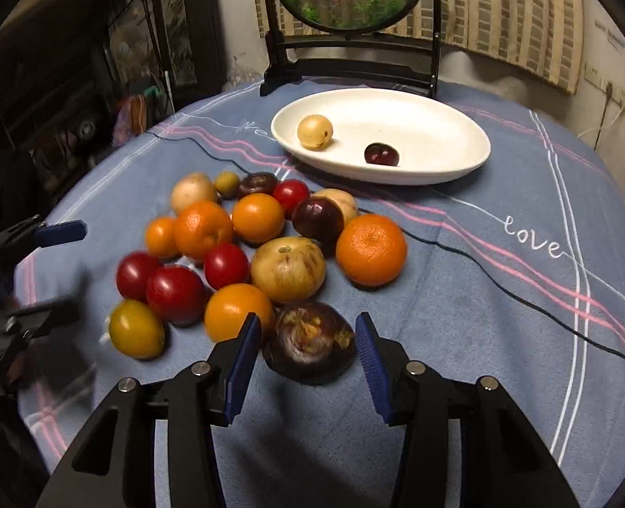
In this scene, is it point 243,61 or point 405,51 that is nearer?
point 405,51

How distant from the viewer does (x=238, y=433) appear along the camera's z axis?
107mm

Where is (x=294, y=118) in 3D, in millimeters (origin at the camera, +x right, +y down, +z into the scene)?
(-23, -174, 299)

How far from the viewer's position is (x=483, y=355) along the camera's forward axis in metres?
0.117

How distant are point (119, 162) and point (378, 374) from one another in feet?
1.594

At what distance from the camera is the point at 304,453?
99mm

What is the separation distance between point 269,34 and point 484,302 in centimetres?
59.8

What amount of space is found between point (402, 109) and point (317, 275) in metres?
0.308

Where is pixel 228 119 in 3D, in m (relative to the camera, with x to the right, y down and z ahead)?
(-0.142, -0.230, 0.379)

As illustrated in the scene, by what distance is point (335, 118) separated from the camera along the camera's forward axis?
31.7cm

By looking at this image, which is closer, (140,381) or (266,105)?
(140,381)

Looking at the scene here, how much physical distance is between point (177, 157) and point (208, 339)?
0.274m

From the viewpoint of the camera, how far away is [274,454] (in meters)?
0.099

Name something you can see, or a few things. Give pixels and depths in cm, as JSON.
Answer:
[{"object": "dark plum", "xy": [381, 154], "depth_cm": 20.8}, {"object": "pale yellow fruit", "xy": [315, 132], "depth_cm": 24.5}, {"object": "wrinkled dark purple fruit", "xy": [308, 349], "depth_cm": 11.5}, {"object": "white plate", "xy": [396, 178], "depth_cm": 19.0}]

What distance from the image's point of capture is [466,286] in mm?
146

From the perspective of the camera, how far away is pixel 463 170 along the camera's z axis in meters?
0.180

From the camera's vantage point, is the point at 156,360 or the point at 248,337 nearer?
the point at 248,337

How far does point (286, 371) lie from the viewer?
4.59 inches
